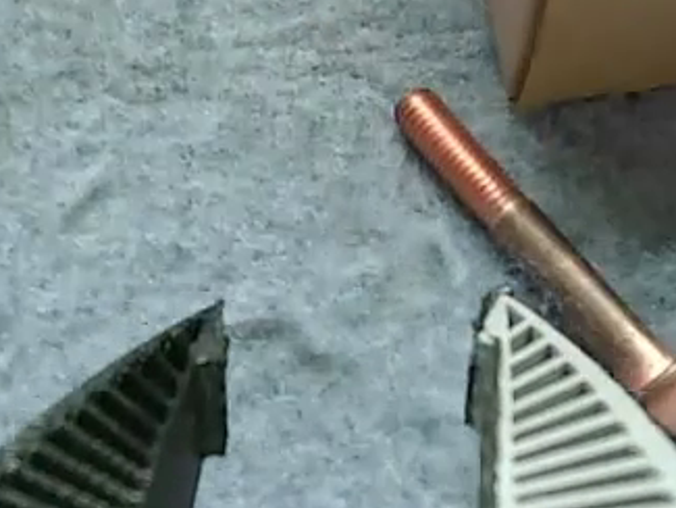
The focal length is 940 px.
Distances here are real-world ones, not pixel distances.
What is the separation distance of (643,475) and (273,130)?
108 millimetres

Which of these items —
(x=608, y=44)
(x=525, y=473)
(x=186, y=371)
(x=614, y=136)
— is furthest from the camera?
(x=614, y=136)

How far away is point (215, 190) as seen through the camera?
183 mm

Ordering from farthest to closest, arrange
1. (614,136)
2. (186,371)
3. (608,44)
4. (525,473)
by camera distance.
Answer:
(614,136) → (608,44) → (186,371) → (525,473)

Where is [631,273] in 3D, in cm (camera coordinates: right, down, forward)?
(5.2, 0.3, 17.3)

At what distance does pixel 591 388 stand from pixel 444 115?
78mm

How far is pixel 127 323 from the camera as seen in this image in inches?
7.05

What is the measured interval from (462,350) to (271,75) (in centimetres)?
6.6

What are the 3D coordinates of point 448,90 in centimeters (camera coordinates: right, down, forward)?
(2.2, -3.2, 18.3)

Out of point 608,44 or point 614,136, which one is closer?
point 608,44

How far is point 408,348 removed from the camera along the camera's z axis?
17.3 centimetres

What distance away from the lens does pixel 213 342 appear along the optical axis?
127mm

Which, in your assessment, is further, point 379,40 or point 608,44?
point 379,40

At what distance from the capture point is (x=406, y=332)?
0.570ft

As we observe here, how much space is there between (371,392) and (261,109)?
60 mm

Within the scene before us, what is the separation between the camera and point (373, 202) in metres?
0.180

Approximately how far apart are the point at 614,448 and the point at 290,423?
3.22 inches

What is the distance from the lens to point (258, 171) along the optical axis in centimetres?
18.3

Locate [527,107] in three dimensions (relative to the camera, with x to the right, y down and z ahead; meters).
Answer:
(0.036, -0.028, 0.181)

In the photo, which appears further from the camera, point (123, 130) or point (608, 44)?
point (123, 130)

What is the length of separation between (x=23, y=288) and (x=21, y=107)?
0.126ft

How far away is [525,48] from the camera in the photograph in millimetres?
154

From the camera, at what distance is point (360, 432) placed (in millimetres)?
171
